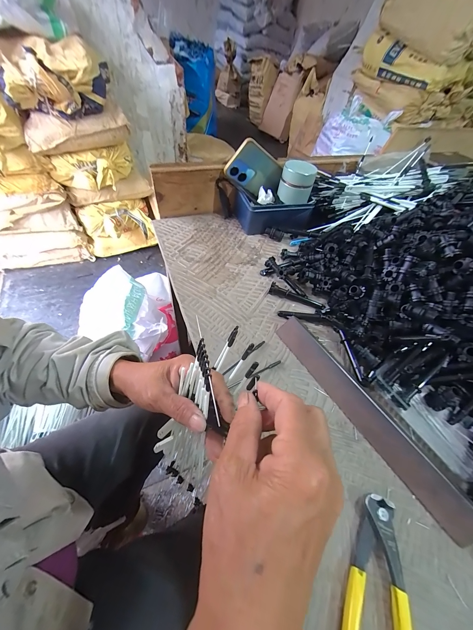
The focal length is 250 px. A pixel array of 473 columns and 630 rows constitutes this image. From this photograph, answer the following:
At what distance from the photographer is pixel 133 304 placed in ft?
2.208

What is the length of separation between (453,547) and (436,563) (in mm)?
26

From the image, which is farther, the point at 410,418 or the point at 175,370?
the point at 410,418

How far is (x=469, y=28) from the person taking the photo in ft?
4.098

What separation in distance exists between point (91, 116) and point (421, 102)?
2.003 metres

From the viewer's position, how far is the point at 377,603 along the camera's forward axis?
8.25 inches

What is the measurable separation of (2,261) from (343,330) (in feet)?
6.128

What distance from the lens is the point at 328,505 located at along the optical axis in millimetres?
111

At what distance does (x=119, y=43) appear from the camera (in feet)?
4.895

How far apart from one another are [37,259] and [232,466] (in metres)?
1.882

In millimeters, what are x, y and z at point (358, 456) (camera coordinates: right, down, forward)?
(136, 159, 278)

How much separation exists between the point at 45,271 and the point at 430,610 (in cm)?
192.6

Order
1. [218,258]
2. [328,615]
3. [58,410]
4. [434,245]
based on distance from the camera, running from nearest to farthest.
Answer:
[328,615] < [434,245] < [218,258] < [58,410]

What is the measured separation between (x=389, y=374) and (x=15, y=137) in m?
1.643

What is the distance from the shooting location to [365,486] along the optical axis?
0.261 metres

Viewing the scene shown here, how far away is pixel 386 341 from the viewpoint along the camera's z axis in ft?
1.160

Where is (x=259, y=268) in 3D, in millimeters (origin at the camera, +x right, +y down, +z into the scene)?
(43, -85, 453)

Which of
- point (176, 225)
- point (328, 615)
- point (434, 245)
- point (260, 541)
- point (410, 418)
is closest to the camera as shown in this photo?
point (260, 541)

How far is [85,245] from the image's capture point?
1548 mm

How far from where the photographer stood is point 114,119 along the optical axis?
121.8 centimetres

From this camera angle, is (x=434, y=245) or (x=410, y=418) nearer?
(x=410, y=418)

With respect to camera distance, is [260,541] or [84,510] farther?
[84,510]

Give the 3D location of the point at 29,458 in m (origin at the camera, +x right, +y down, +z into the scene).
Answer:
(-0.310, 0.215, 0.372)
